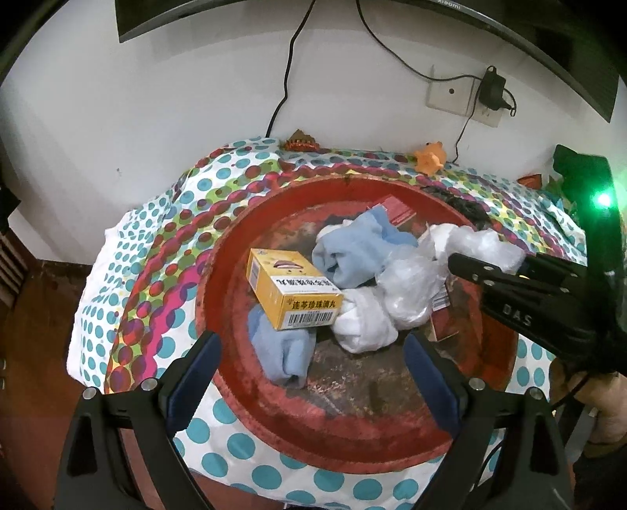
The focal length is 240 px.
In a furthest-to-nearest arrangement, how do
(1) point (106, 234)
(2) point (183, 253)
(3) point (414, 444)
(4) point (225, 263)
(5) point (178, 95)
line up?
(1) point (106, 234) → (5) point (178, 95) → (2) point (183, 253) → (4) point (225, 263) → (3) point (414, 444)

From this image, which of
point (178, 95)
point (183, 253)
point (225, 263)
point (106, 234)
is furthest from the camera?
point (106, 234)

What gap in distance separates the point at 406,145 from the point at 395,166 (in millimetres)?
68

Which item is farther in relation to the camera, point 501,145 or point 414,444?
point 501,145

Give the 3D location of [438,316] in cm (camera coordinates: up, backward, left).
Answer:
(-4.5, -18.9, -11.1)

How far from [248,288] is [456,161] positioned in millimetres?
480

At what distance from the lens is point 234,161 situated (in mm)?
360

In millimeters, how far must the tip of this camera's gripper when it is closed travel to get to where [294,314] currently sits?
36

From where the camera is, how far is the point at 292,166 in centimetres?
38.1

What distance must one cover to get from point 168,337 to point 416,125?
1.676 ft

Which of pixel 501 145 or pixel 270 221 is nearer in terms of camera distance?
pixel 270 221

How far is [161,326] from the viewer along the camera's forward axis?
0.217 meters

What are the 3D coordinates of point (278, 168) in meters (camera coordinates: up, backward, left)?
(0.155, -0.362, 0.054)

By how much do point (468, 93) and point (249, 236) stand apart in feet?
1.492

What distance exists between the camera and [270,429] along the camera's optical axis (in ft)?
0.459

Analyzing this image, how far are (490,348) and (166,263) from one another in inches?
15.46

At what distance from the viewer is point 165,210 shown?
1.676ft

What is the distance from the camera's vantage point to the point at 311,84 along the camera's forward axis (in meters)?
0.333

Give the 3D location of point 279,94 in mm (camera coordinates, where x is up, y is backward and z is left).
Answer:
(306, -350, 59)

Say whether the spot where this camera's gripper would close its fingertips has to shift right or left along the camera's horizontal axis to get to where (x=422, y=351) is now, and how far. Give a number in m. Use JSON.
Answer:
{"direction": "right", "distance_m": 0.047}

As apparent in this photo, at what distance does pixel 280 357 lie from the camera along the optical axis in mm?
157

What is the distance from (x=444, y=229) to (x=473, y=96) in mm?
317

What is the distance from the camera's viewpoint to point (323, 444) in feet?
0.506

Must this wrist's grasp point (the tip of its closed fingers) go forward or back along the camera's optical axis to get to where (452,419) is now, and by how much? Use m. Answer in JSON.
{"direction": "back", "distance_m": 0.073}

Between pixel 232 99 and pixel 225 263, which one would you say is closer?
pixel 225 263

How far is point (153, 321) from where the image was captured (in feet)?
0.724

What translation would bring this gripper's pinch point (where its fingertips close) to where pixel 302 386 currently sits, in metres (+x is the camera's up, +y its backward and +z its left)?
(-0.065, -0.052, 0.008)
